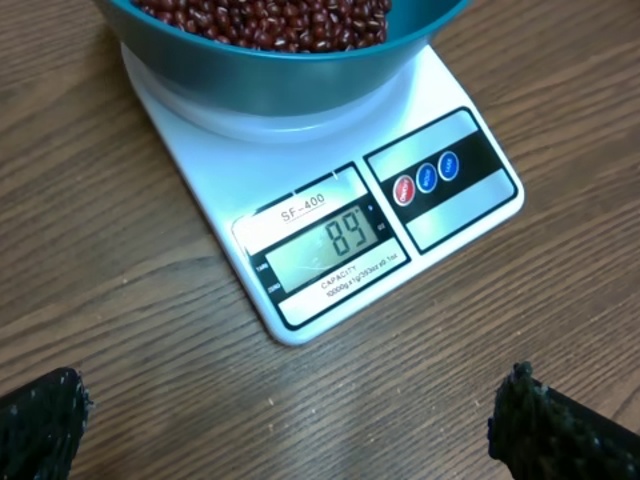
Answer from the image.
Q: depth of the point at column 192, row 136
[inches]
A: Approximately 7.9 inches.
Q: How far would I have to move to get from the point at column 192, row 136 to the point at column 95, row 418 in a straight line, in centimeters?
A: Looks like 13.1 centimeters.
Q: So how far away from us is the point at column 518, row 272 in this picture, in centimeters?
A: Around 23.2 centimeters.
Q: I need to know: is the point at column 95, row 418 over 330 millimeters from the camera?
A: No.
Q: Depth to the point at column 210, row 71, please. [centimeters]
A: Looks like 14.0 centimeters.
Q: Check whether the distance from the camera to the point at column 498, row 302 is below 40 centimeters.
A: Yes.
